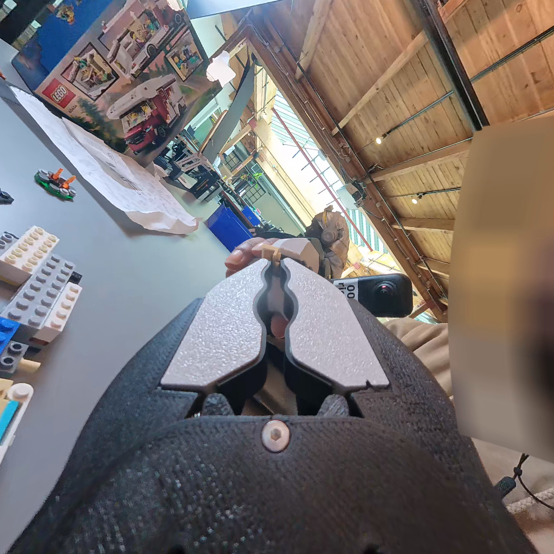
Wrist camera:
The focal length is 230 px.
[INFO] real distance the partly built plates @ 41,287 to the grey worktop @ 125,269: 10.7 cm
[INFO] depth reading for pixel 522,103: 214.8 cm
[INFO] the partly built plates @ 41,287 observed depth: 13.7 cm
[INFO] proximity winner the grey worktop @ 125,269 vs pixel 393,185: the grey worktop @ 125,269
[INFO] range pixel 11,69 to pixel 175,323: 53.6 cm
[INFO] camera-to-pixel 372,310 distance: 24.1 cm
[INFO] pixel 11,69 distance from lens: 33.7 cm
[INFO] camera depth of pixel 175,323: 8.3 cm
